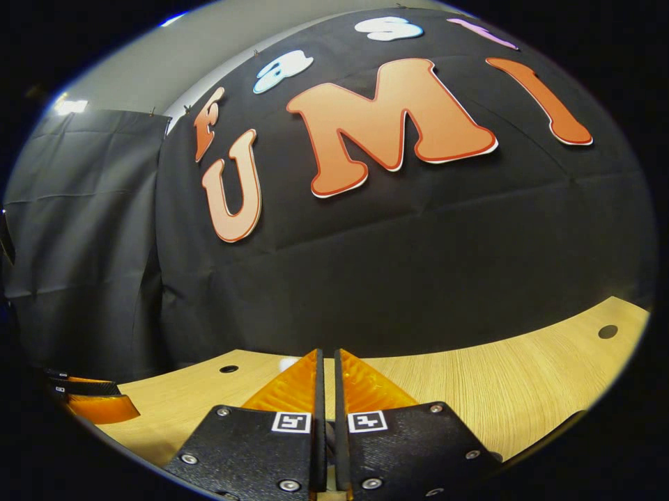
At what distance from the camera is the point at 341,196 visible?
409 millimetres

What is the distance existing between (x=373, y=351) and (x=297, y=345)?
7.54 inches

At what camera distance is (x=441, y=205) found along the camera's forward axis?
329mm

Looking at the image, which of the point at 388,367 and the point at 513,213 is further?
the point at 388,367

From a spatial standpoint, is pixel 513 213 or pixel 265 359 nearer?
pixel 513 213

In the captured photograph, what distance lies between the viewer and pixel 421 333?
0.372m

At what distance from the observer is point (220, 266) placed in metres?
0.609

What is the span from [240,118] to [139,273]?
2.468 ft

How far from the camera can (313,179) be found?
43.0 centimetres

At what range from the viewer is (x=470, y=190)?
0.302 m

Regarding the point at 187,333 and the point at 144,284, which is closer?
the point at 144,284

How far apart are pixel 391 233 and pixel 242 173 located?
42.8 cm

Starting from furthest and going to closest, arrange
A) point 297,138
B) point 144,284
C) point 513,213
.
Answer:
point 144,284, point 297,138, point 513,213

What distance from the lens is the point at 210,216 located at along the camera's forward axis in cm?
62.3

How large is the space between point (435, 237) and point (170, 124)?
148.5 cm

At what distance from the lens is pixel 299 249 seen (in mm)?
468

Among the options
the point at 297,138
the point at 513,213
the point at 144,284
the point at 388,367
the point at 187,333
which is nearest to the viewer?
the point at 513,213

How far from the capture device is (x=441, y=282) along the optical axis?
346 mm

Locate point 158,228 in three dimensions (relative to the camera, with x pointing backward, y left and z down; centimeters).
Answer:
(-72.6, 73.8, -11.3)

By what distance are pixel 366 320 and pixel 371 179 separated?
29.9cm

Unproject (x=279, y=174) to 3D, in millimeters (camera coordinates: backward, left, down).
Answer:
(-471, 122, -197)

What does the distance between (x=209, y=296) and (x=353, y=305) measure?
503mm

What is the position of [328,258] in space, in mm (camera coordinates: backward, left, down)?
(-437, 11, 18)
